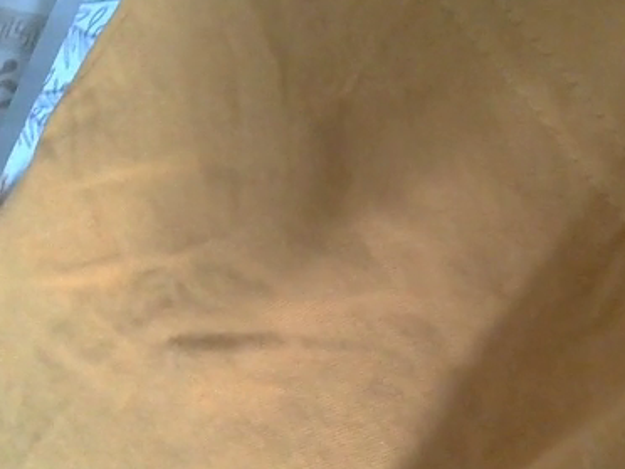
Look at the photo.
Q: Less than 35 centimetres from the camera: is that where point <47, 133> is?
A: yes
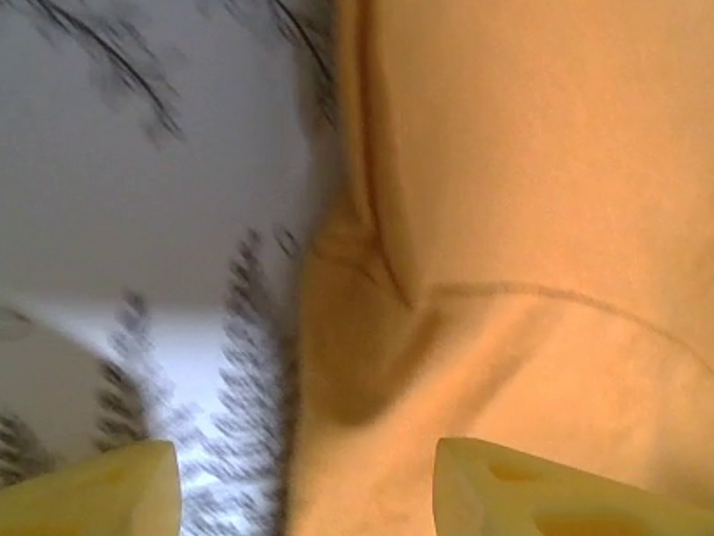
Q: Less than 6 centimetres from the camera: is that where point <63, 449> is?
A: no
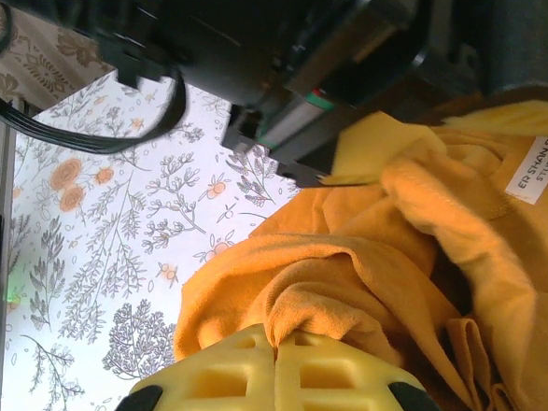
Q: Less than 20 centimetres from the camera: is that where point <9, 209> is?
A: no
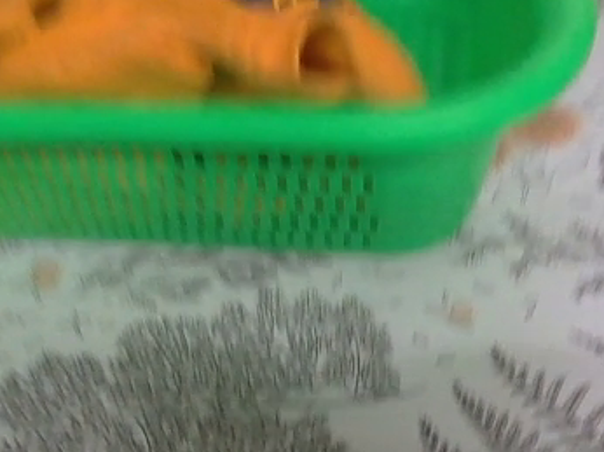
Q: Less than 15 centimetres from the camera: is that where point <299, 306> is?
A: no
